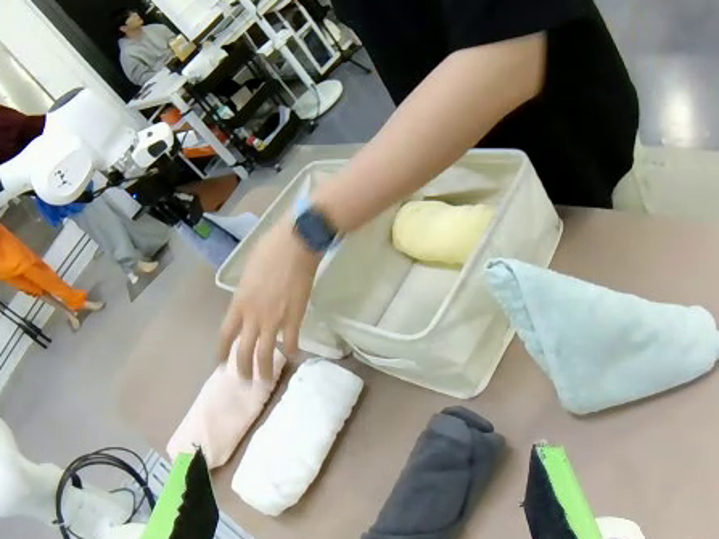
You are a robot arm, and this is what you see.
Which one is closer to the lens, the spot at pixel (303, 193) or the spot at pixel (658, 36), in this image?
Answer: the spot at pixel (303, 193)
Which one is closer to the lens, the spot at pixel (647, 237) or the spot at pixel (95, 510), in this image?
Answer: the spot at pixel (647, 237)
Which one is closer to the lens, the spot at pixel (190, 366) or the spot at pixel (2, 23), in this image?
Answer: the spot at pixel (190, 366)
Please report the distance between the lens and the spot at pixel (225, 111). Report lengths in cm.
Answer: around 322.1 cm
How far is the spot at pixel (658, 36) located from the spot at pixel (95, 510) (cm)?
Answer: around 274.4 cm
